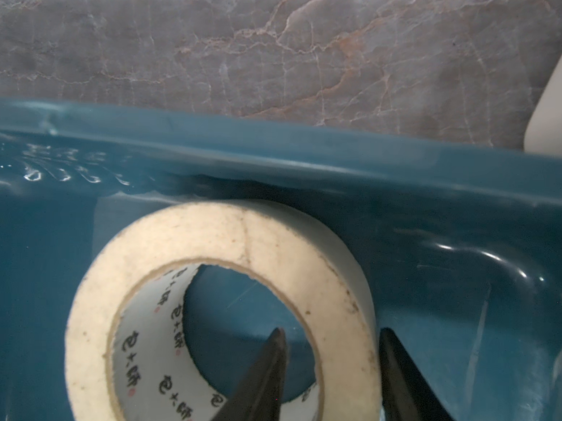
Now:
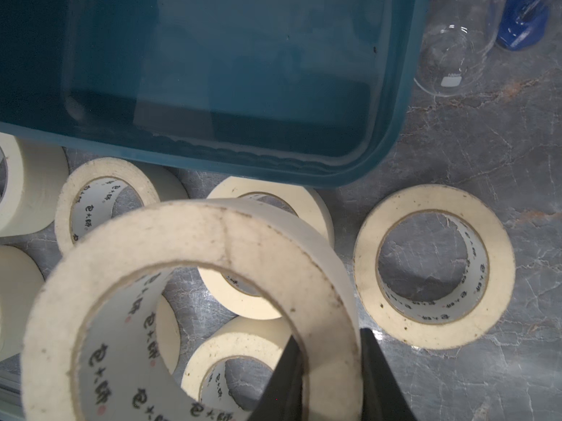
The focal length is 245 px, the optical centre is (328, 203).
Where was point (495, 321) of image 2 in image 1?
out of view
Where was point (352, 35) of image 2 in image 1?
out of view
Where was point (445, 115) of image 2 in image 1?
out of view
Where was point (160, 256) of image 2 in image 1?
moved
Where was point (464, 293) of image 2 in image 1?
out of view
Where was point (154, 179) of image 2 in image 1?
out of view
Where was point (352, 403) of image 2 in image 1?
moved
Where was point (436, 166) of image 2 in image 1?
out of view
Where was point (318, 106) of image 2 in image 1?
out of view
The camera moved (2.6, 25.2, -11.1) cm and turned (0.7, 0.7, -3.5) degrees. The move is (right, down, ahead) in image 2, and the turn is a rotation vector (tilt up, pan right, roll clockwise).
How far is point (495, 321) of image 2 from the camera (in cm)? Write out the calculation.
Match in image 1: out of view, so can't triangulate
Estimated depth ≈ 17.6 cm
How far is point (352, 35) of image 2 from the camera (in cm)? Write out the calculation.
Match in image 1: out of view, so can't triangulate
Estimated depth ≈ 22.2 cm
